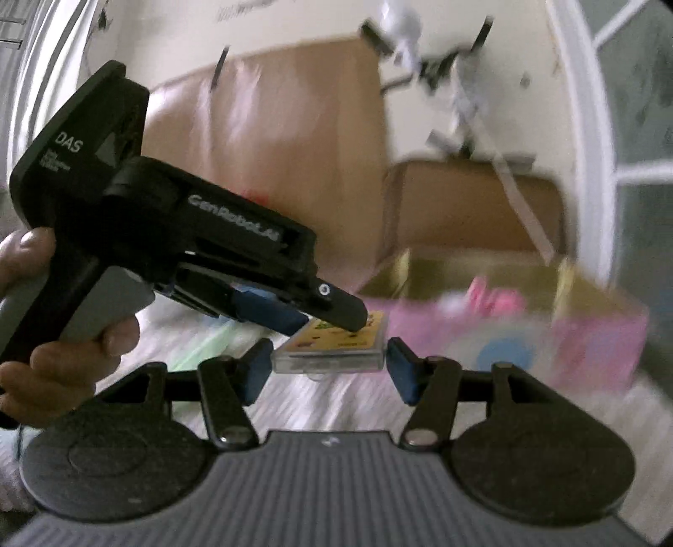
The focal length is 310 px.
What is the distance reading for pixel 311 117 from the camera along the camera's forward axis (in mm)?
606

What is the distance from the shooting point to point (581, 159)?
1.422ft

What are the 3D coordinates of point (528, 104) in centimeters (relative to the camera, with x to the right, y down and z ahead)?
(40.9, -33.6, 47.6)

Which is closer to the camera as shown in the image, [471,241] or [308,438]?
[308,438]

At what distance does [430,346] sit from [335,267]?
417 mm

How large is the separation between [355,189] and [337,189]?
0.124 ft

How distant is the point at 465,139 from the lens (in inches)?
20.89

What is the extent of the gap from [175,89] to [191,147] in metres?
0.203

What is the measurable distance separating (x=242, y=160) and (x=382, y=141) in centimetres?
32.3

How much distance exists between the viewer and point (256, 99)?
631mm

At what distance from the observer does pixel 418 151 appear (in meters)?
0.565

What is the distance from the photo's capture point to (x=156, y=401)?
0.205 ft

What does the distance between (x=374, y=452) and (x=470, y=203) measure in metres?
0.556

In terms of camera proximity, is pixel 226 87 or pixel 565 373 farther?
pixel 226 87

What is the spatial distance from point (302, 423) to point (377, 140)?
54.1 cm

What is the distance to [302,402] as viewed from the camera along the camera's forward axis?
21.2 cm

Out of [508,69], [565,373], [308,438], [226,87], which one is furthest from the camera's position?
[226,87]

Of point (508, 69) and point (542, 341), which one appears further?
point (508, 69)

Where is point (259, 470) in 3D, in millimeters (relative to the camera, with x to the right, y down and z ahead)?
(-12, 36, 46)

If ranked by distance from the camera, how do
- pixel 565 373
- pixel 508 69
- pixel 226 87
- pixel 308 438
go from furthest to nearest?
pixel 226 87 → pixel 508 69 → pixel 565 373 → pixel 308 438

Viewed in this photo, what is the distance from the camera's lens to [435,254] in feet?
1.707

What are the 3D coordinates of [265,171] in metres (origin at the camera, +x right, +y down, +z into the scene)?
(-0.143, -0.216, 0.660)

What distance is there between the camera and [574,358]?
19.3cm
